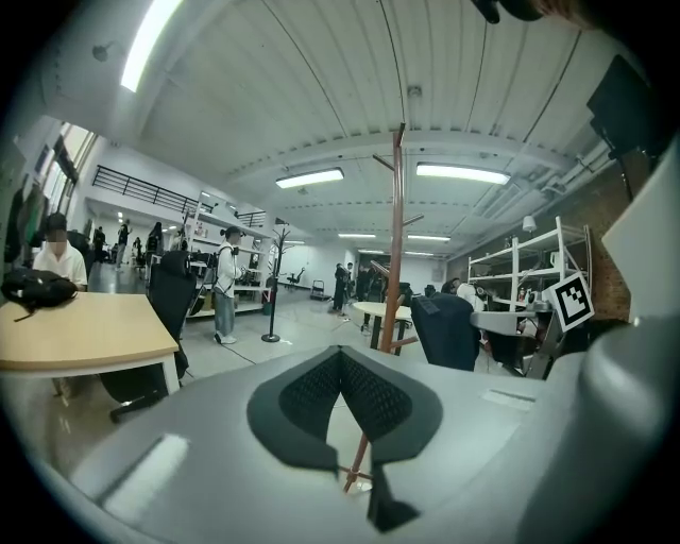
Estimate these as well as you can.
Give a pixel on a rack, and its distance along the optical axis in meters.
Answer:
column 395, row 244, 0.47 m
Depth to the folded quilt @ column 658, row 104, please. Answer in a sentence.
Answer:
I don't see the folded quilt anywhere in the frame.
